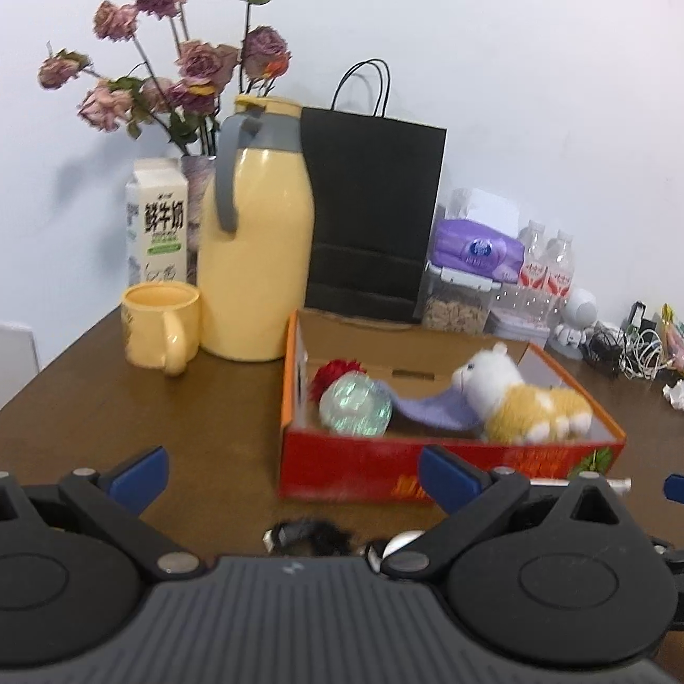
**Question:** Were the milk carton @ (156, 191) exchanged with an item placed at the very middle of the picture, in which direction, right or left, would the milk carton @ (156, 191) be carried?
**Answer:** right

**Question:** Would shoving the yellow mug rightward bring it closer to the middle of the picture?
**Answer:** yes

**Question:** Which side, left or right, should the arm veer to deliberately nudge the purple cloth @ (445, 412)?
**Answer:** right

